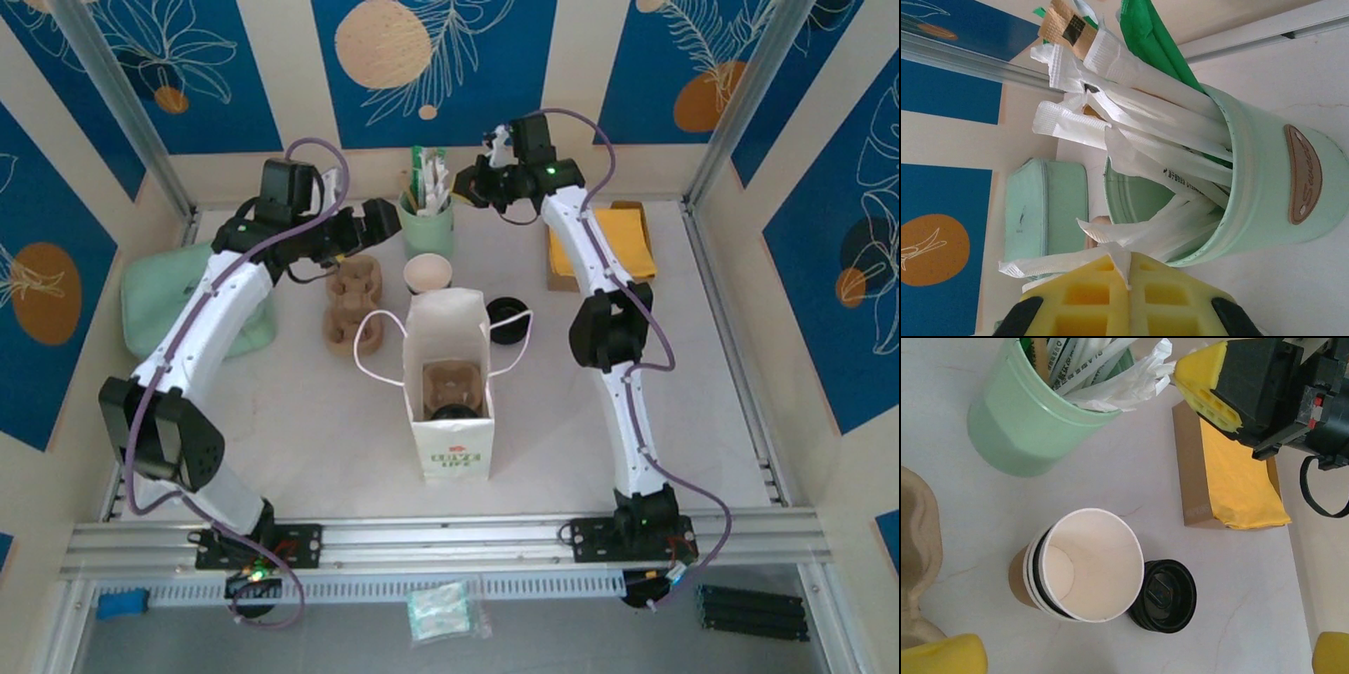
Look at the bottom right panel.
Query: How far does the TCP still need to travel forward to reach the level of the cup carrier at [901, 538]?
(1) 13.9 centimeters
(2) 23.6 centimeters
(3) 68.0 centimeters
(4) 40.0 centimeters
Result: 1
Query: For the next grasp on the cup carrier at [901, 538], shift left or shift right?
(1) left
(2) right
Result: 1
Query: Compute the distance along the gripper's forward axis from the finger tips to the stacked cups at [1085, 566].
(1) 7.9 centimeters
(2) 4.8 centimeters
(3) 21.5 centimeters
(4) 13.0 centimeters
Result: 3
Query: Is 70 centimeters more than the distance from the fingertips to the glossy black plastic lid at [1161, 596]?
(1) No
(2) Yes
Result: 2
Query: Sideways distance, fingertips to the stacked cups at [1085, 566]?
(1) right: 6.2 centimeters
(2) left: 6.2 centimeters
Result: 2
